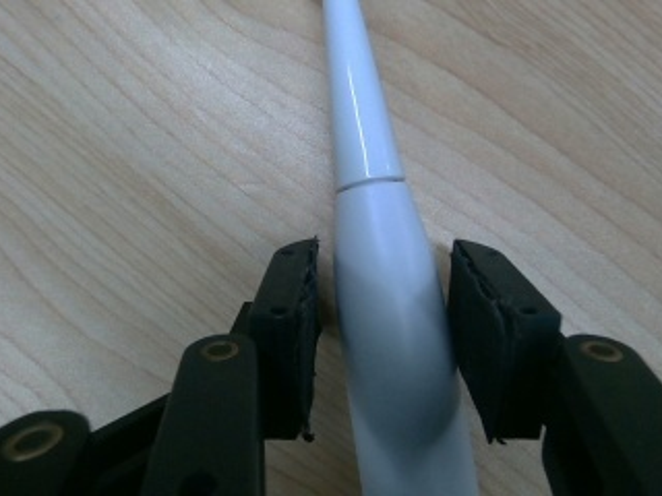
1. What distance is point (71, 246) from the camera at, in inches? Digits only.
4.5
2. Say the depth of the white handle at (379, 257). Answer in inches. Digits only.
3.2
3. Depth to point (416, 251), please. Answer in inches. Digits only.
3.2
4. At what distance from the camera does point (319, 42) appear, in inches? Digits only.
4.5
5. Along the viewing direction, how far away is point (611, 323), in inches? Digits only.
4.4
